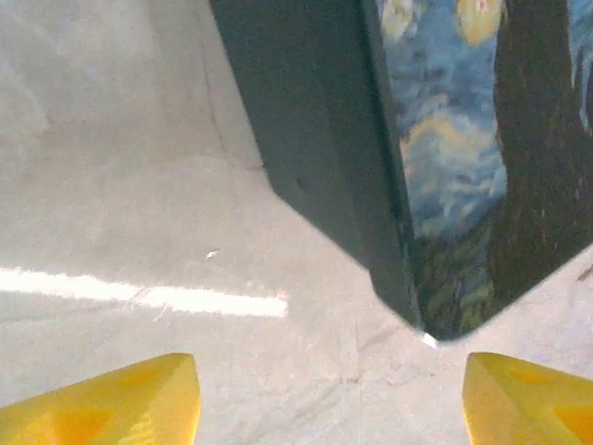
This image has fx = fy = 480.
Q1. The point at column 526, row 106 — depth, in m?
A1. approximately 0.082 meters

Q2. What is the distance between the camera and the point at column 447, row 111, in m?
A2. approximately 0.074 meters

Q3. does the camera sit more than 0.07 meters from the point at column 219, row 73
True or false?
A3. true

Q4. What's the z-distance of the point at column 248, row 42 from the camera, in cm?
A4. approximately 10.7 centimeters

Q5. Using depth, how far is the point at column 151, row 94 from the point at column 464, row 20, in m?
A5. approximately 0.084 meters

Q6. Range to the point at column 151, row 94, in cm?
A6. approximately 12.5 centimeters

